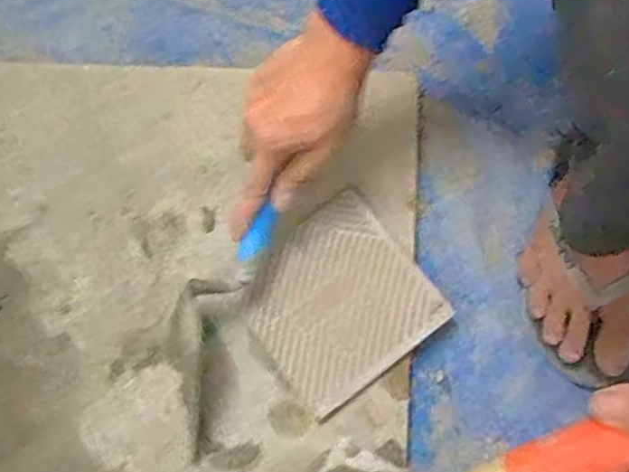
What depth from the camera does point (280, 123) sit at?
1.588ft

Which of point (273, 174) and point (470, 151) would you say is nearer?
point (273, 174)

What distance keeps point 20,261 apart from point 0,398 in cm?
12.2

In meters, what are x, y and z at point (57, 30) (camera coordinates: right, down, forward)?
(-0.274, -0.220, 0.708)

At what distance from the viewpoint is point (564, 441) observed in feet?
1.091

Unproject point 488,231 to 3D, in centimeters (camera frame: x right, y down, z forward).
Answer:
(16.1, -0.5, 58.3)

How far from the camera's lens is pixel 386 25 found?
460 millimetres

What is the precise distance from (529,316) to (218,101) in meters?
0.355

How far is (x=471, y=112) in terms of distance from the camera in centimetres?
63.8

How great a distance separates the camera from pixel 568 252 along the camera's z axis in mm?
551

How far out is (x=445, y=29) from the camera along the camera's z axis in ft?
2.178

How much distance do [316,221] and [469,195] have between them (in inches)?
5.81

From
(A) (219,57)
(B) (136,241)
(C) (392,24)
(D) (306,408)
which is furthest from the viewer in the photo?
(A) (219,57)

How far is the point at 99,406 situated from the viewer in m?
0.556

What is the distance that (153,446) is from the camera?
1.771 ft

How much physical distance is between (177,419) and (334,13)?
349 mm

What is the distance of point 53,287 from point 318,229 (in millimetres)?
246

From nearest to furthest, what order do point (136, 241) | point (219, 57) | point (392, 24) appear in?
1. point (392, 24)
2. point (136, 241)
3. point (219, 57)

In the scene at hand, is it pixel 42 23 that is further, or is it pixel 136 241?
pixel 42 23

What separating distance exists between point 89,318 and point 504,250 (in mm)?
378

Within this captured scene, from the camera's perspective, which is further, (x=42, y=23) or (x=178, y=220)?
(x=42, y=23)

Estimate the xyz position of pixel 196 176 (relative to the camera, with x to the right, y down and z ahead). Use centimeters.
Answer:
(-11.1, -5.6, 61.3)

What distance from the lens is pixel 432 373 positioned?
0.561 metres
